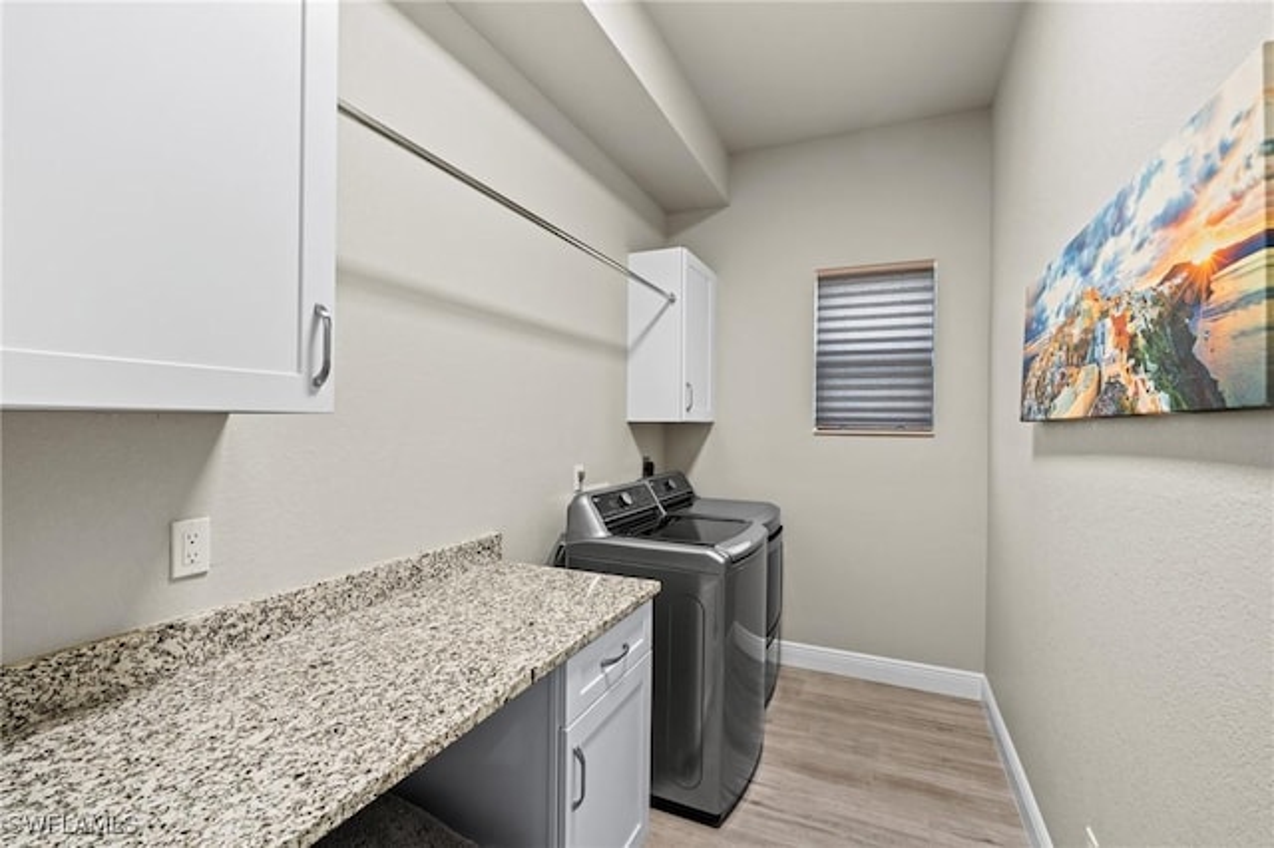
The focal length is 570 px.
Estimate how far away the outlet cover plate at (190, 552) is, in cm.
112.1
